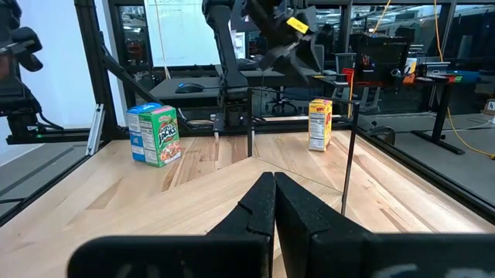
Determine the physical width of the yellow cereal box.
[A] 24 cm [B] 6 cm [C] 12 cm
[B]
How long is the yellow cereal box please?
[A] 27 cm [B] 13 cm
[B]
